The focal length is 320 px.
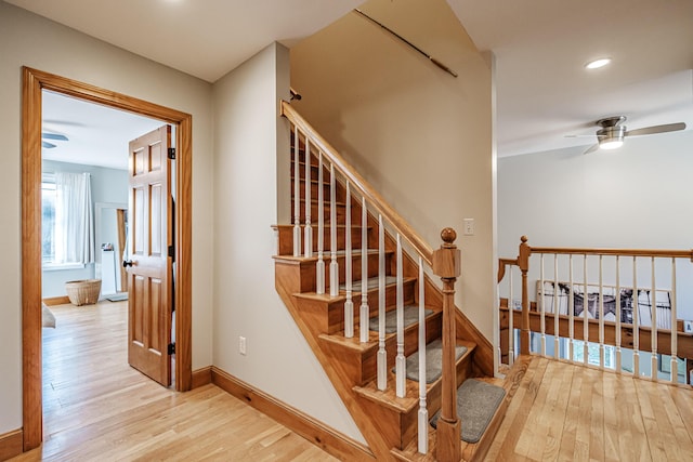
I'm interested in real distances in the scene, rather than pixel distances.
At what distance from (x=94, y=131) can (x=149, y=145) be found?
82.0 inches

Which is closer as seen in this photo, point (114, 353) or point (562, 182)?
point (114, 353)

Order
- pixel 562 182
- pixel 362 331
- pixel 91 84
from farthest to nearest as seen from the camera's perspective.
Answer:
1. pixel 562 182
2. pixel 91 84
3. pixel 362 331

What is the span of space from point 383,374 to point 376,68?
2.59 metres

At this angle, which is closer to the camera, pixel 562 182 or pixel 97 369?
pixel 97 369

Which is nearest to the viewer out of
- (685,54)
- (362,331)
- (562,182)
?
(362,331)

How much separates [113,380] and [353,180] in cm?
267

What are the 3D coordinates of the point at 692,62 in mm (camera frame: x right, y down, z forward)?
(2734, -1335, 2494)

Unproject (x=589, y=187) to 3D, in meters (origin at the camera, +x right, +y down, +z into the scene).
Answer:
(3.73, -0.66, 4.84)

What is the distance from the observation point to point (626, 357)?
4.72m

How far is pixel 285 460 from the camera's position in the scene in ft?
5.55

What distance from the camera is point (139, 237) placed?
2832 mm

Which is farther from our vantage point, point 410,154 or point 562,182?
point 562,182

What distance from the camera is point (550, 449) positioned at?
5.68ft

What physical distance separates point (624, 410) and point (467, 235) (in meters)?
1.54

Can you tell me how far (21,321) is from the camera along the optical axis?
5.70 feet

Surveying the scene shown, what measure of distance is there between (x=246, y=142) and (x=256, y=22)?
752mm

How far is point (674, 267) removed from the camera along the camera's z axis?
2516 mm

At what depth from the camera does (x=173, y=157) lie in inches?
97.7

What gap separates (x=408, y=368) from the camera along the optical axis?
180 cm

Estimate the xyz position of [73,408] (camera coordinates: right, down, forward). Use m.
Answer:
(-1.91, 1.24, 2.20)

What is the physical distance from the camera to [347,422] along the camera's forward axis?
169 centimetres

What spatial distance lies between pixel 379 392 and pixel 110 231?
6.82 m
